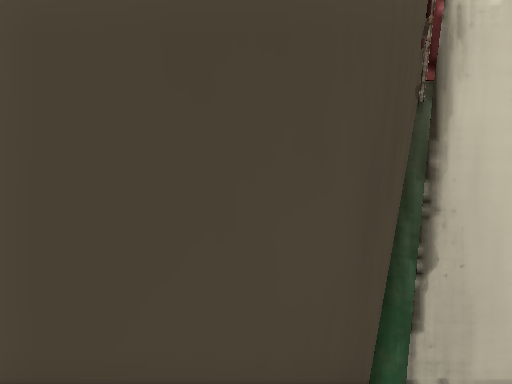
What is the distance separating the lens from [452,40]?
525 millimetres

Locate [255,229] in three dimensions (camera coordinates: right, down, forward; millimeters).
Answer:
(0, 14, 117)

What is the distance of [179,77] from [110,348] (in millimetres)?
62

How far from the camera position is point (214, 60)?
0.276 ft

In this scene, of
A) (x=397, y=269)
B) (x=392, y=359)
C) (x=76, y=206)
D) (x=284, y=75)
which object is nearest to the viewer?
(x=76, y=206)

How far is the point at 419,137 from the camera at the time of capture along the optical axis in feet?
5.272

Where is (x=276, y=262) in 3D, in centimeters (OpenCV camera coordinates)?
(0.9, 3.2, 13.9)

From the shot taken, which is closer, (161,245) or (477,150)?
(161,245)

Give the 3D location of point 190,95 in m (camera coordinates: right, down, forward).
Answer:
(-0.017, -0.024, 0.077)

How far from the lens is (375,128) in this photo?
0.378 meters

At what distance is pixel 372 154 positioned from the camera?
37.9cm

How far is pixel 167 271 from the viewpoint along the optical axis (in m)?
0.077

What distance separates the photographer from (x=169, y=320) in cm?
7.9

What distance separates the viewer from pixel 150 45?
65 mm

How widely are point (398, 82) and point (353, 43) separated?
43.0cm

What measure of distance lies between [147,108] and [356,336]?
1.511 ft

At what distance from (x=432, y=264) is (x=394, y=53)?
32.1 centimetres

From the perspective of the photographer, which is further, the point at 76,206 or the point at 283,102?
the point at 283,102

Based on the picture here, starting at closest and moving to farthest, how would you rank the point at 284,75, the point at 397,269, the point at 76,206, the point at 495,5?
the point at 76,206 → the point at 284,75 → the point at 495,5 → the point at 397,269

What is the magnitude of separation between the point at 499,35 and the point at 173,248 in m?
0.178

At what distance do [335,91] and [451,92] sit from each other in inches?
11.92

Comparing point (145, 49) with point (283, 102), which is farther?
point (283, 102)

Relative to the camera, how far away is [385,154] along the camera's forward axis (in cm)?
51.9
